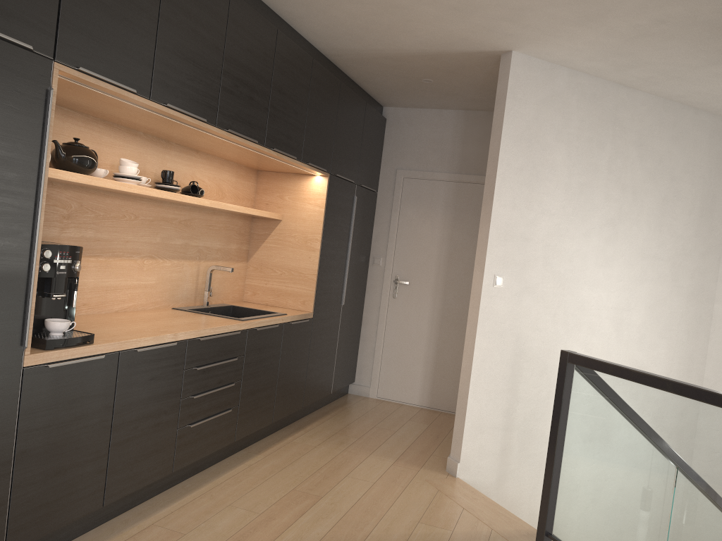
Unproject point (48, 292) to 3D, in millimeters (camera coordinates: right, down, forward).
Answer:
(-1229, 87, 2457)

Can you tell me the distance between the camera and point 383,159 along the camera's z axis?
580 centimetres

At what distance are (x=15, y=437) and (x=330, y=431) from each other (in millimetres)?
2656

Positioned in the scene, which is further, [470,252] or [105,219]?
[470,252]

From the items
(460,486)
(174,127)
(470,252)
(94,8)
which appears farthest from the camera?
(470,252)

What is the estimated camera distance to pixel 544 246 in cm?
411

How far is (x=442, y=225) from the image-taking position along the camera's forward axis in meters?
5.62

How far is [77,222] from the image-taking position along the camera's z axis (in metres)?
3.17

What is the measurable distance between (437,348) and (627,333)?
1676 millimetres

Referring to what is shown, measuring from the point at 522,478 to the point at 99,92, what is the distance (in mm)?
3450

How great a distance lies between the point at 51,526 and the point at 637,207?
404 cm

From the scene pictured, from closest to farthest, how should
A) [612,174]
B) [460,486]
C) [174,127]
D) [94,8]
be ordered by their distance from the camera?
[94,8] < [174,127] < [460,486] < [612,174]

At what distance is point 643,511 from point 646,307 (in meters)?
2.35

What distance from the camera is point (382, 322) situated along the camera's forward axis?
5785mm

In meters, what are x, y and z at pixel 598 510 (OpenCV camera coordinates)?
(1.05, 1.06, 2.76)

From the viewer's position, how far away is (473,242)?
18.1 ft

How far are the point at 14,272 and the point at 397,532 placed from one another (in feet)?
6.91

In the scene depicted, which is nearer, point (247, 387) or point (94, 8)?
point (94, 8)

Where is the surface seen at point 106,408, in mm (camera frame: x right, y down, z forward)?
(-1088, 592, 2670)

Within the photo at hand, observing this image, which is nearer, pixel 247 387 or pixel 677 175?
pixel 247 387

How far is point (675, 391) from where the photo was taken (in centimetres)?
245

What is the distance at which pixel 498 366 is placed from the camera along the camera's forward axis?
13.2 ft

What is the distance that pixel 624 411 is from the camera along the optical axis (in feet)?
8.81
